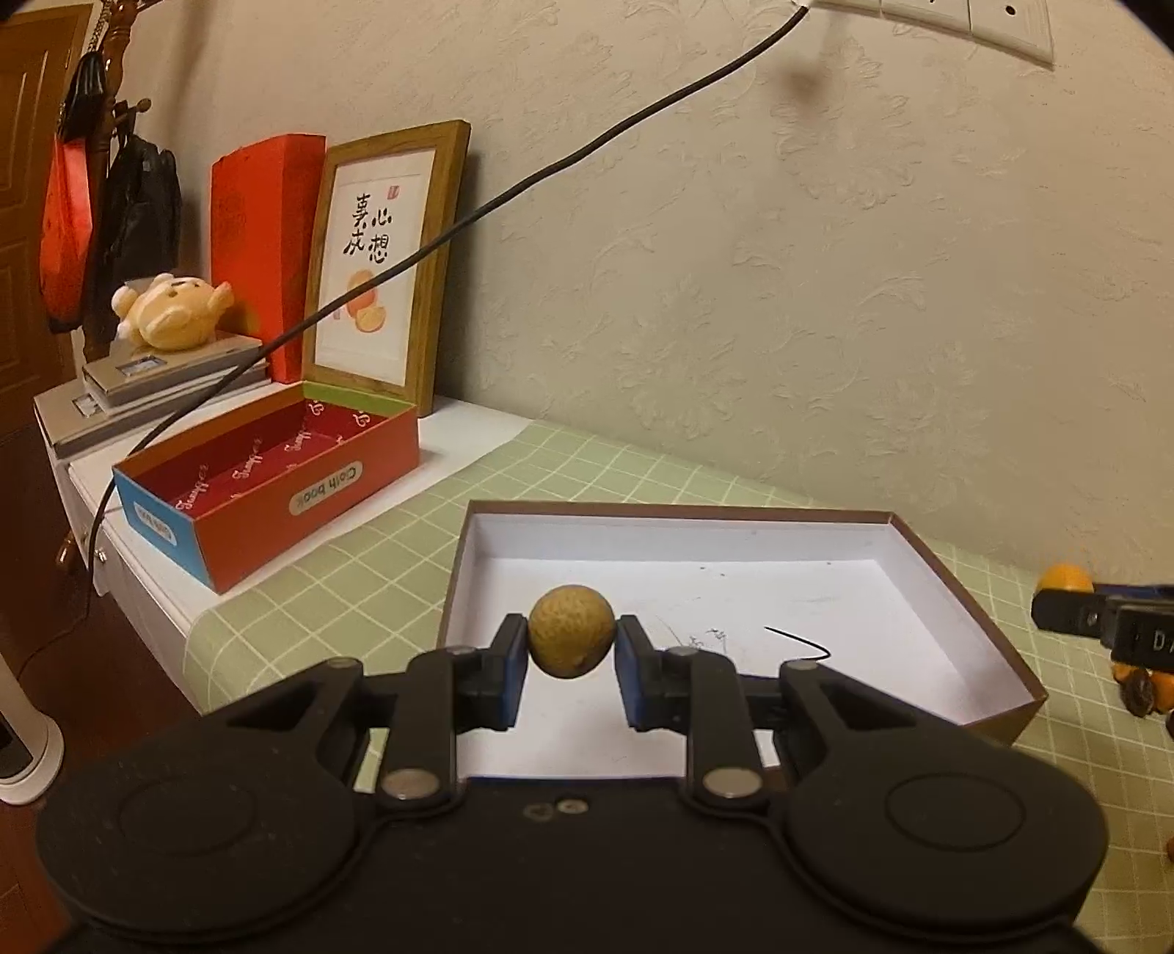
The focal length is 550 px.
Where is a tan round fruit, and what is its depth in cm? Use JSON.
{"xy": [572, 621], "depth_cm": 14.3}
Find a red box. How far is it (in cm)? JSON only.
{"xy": [266, 183], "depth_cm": 57.9}
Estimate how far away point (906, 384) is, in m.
0.425
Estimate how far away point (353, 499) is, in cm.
42.2
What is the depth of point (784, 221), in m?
0.422
